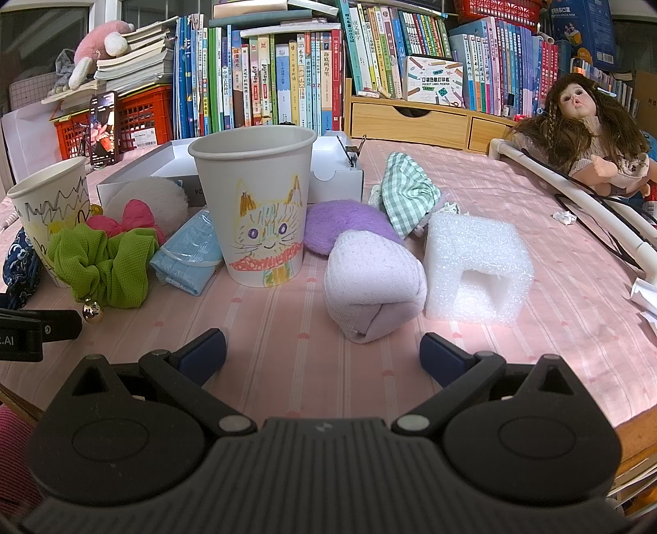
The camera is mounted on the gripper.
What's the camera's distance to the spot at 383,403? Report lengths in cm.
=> roughly 12.6 cm
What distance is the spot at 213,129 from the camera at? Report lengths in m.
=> roughly 0.575 m
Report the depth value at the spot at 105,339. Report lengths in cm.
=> roughly 14.3 cm
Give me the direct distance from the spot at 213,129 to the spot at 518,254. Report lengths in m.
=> roughly 0.618 m
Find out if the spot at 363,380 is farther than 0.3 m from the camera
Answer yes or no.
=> no
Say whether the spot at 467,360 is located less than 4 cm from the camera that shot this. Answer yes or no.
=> no
